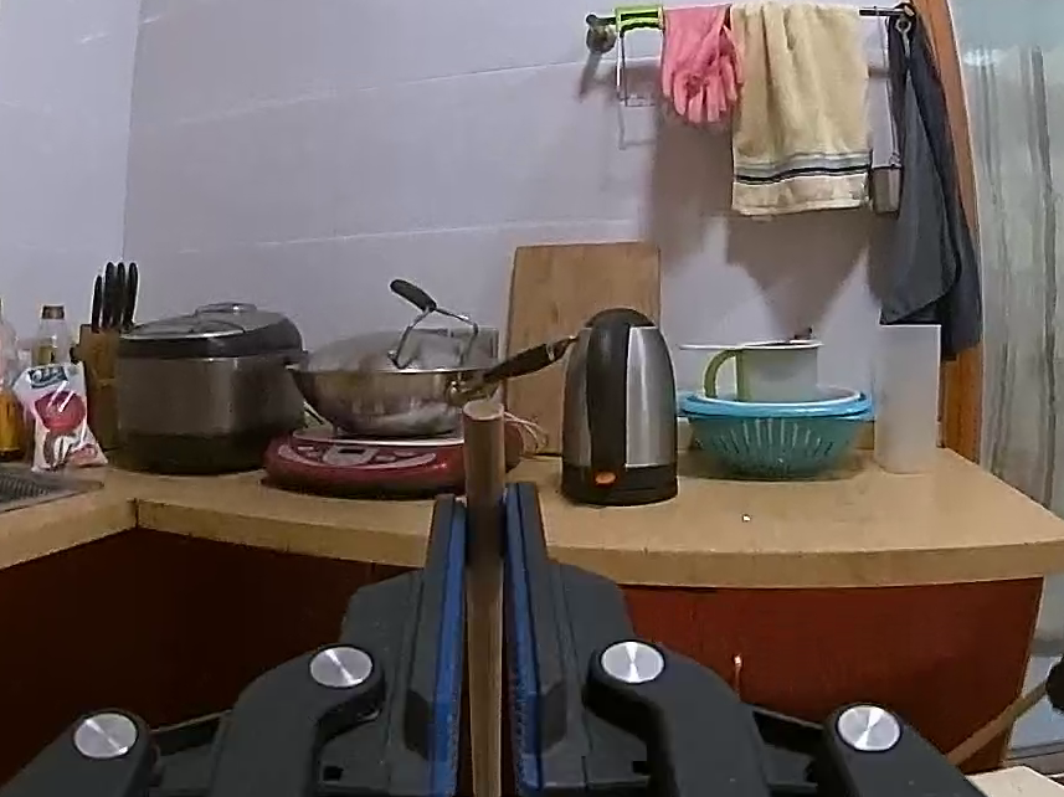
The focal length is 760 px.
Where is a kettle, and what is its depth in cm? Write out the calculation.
Position in the image: (617, 428)
Opposite edges: (564, 406), (674, 406)
Apparent size = 674 - 564 = 110 px
True size: about 13.7 cm
Distance = focal length * true size / apparent size = 760 * 13.7 / 110 = 94.7 cm
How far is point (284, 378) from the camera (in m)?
1.155
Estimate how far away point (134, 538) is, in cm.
92.7
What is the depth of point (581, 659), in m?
0.081
